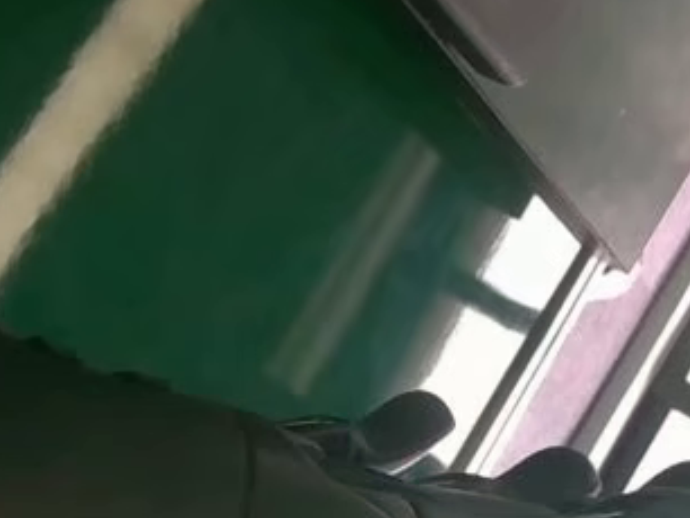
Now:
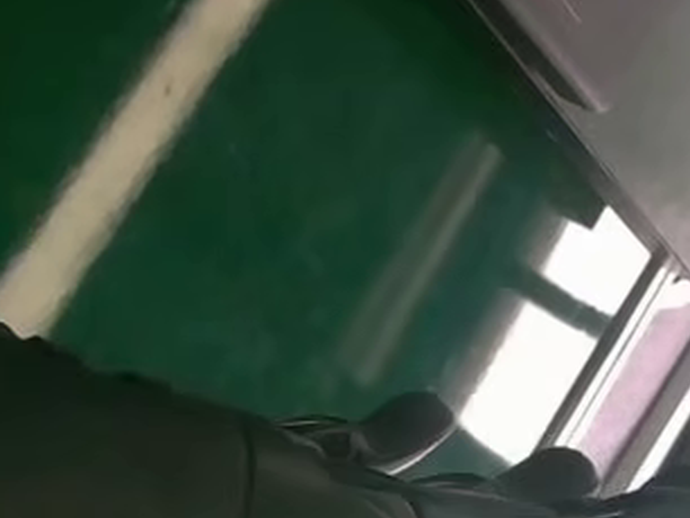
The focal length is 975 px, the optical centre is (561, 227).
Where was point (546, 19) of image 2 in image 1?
out of view
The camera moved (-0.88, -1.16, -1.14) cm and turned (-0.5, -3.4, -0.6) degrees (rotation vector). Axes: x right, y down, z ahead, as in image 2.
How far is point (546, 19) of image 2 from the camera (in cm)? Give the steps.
Match in image 1: out of view, so can't triangulate
Depth by eye ≈ 33.1 cm
